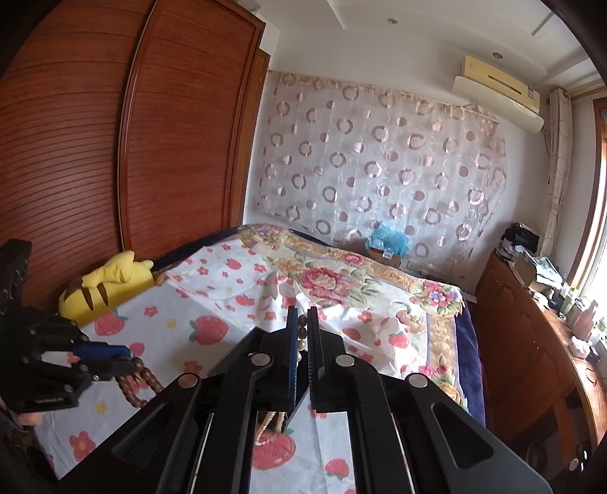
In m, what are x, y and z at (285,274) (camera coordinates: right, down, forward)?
(-0.086, 0.094, 1.160)

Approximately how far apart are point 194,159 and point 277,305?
2.665 ft

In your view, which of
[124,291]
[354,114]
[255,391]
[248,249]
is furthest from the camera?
[354,114]

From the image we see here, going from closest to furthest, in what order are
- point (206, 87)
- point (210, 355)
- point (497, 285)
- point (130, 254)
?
1. point (210, 355)
2. point (130, 254)
3. point (206, 87)
4. point (497, 285)

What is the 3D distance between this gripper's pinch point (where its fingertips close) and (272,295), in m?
0.845

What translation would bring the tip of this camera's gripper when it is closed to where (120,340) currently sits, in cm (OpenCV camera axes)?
(-34.7, 12.4, 19.4)

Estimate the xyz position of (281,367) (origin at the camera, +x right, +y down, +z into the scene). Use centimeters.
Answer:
(-0.7, 4.0, 7.7)

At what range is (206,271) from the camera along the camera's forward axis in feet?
3.083

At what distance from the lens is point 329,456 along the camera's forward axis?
0.235 metres

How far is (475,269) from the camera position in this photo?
1.711 meters

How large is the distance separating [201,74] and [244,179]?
151.9cm

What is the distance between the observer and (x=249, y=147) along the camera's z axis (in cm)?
214.1

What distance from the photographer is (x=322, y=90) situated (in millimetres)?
1732

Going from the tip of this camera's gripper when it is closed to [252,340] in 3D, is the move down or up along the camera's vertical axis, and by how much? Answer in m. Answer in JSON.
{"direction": "down", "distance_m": 0.105}

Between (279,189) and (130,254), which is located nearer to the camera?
(130,254)

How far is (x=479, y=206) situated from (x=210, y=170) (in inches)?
79.92

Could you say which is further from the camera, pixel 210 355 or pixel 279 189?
pixel 279 189

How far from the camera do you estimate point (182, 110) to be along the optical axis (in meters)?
0.797

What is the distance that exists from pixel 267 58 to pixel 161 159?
1.776m

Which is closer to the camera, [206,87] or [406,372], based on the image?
[406,372]

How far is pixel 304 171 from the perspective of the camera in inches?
81.90

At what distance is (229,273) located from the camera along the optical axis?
101.3cm

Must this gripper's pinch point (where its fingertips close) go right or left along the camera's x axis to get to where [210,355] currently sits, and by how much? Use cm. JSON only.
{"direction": "left", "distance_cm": 16.3}

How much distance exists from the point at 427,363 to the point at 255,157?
7.399 ft

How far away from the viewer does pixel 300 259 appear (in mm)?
1338

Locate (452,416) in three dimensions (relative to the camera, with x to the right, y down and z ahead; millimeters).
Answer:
(45, 48, 47)

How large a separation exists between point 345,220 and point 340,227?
82mm
